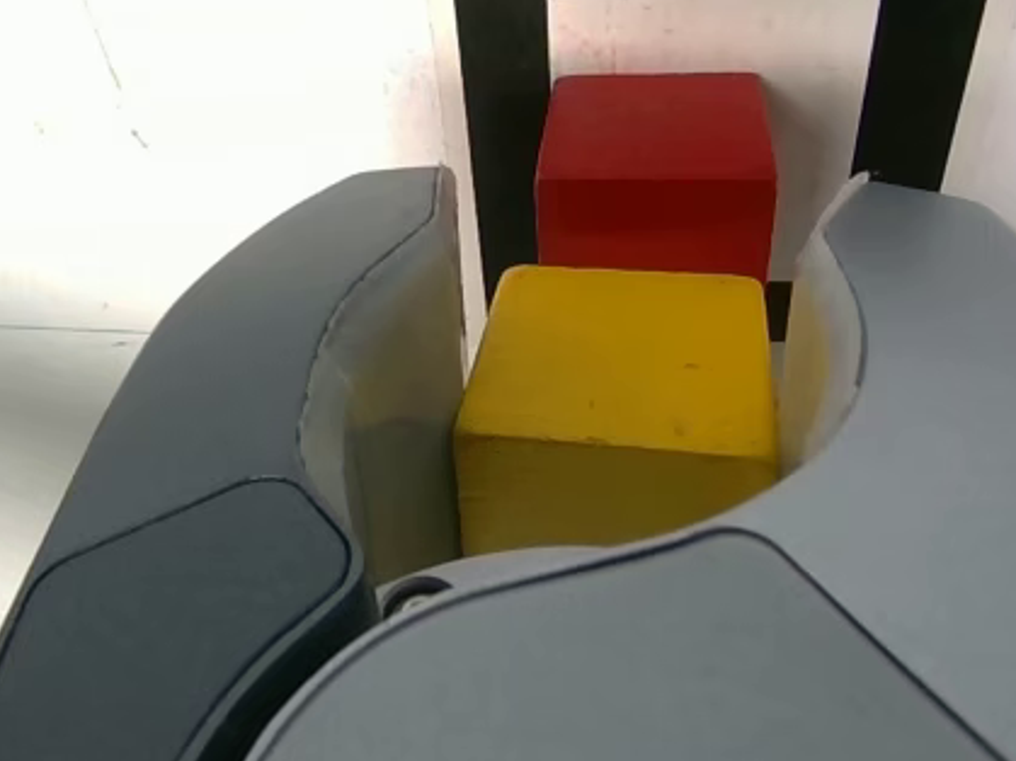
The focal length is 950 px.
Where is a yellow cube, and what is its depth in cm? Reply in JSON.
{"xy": [663, 376], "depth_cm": 11.9}
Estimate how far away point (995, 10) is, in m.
0.169
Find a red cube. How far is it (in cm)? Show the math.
Pixel: (658, 178)
Endpoints: (537, 176), (774, 176)
Apparent span = 774 - 537 = 237 px
Physical span ≈ 3.9 cm
Depth = focal length · physical span / apparent span = 950 · 3.9 / 237 = 15.6 cm
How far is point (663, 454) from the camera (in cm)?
11.0
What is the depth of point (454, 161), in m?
0.207
